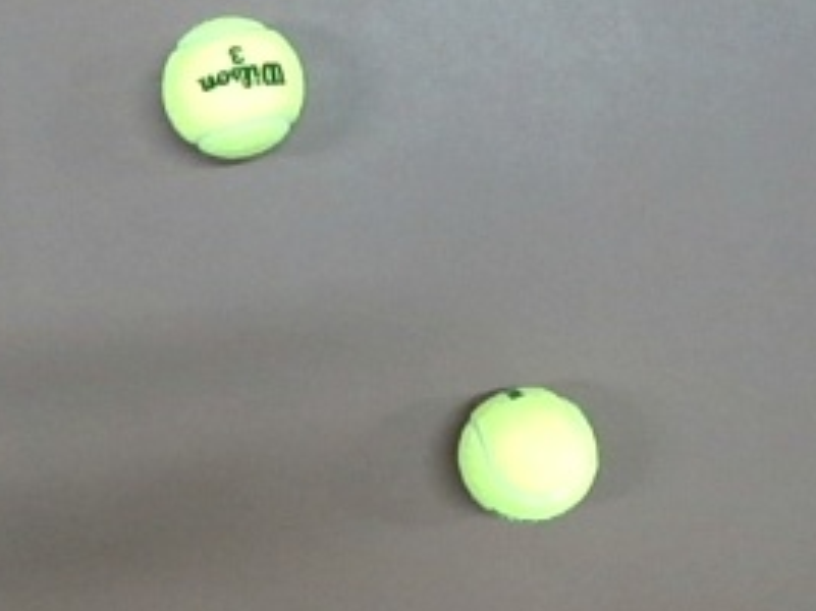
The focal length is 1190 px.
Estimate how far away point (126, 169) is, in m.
0.616
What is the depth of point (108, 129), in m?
0.615
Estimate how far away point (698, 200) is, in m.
0.616
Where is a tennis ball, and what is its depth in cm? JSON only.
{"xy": [233, 84], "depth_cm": 55.0}
